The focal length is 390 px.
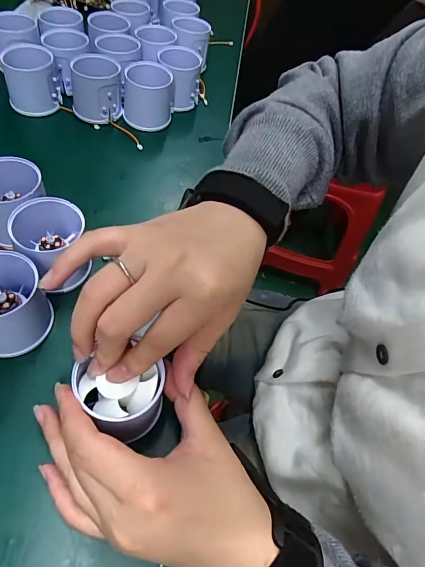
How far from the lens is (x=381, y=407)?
23.9 centimetres

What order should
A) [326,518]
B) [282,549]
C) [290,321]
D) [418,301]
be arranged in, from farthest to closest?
[290,321] > [326,518] > [418,301] > [282,549]

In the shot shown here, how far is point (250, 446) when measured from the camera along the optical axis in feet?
1.503

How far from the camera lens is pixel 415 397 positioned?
22.7cm

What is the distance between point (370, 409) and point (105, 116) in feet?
1.242

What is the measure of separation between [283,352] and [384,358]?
0.194 meters

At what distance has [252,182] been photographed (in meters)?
0.242

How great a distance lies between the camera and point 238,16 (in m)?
0.776

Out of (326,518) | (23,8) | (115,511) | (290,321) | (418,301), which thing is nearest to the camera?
(115,511)

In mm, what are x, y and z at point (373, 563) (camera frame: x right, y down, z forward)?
(101, 176, 255)

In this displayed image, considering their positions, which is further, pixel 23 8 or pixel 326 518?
pixel 23 8

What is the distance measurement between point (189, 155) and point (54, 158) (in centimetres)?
14.3

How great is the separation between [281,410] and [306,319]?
0.365 feet

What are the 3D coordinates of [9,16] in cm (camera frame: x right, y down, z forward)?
(-23.3, -30.6, 42.2)

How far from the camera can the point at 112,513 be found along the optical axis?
18.3 cm

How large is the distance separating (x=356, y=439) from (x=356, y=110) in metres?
0.235

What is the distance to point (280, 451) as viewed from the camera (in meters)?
0.393

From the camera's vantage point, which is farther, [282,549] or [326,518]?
[326,518]

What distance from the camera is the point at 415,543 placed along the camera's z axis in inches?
8.65

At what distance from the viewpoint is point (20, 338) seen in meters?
0.265

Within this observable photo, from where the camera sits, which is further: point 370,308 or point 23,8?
point 23,8

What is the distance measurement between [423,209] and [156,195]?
0.235m

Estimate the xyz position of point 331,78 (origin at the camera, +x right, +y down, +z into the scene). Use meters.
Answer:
(0.098, -0.169, 0.314)
